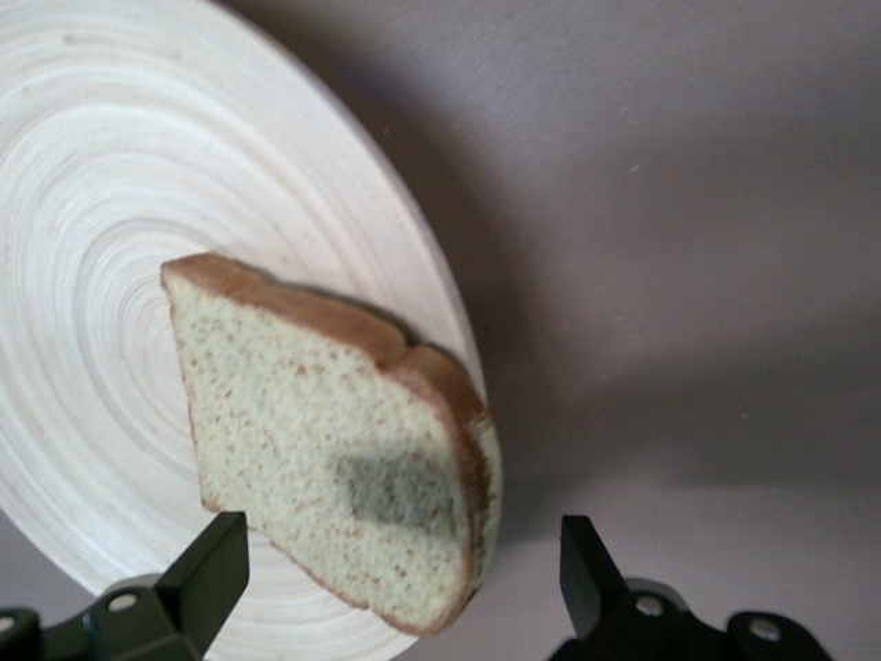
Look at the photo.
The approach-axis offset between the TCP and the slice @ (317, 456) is 0.019 m.
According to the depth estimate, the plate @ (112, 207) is 0.216 m from the camera.
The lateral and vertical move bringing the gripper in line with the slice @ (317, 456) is 0.032 m to the left and 0.016 m up.
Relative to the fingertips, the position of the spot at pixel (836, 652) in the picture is lower.
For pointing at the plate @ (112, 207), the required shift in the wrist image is up.
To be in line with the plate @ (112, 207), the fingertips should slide 0.124 m to the left.
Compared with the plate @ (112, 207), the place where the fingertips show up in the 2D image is lower.
